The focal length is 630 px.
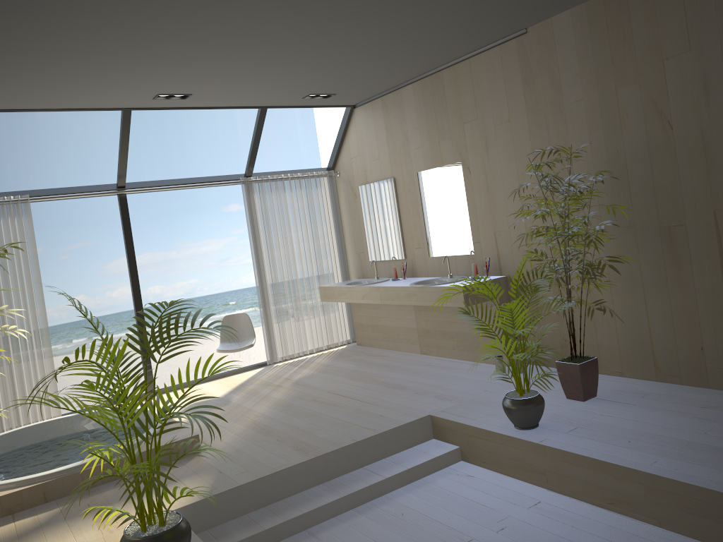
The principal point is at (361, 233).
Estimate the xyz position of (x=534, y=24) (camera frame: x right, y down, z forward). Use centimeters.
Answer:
(135, -163, 488)

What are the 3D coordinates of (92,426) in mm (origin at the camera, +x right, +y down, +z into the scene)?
(-2260, 1625, 5258)

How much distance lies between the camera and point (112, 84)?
191 inches

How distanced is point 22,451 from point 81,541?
83.6 inches

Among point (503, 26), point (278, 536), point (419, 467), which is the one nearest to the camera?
point (278, 536)

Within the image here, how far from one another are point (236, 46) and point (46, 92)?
1.62 meters

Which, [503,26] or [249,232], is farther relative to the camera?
[249,232]

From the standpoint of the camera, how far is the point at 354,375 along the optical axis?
19.4ft

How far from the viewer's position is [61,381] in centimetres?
1506

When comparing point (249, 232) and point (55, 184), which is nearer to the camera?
point (249, 232)

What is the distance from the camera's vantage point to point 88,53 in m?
4.09

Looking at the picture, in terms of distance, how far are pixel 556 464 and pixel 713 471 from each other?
82 cm

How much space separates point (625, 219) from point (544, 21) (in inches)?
64.8

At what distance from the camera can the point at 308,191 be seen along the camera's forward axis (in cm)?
733

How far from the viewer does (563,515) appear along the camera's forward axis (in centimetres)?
326

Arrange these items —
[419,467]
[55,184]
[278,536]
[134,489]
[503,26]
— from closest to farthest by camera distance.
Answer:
[134,489] < [278,536] < [419,467] < [503,26] < [55,184]

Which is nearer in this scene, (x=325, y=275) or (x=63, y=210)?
(x=325, y=275)

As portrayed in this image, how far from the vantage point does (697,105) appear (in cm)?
395

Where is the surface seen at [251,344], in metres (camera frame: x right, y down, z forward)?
(-1.08, 1.08, 6.13)

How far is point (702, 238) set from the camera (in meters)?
4.02

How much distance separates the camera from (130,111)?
5.74 metres

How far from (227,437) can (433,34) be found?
3.38 meters

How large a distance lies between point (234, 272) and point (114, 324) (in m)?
3.28
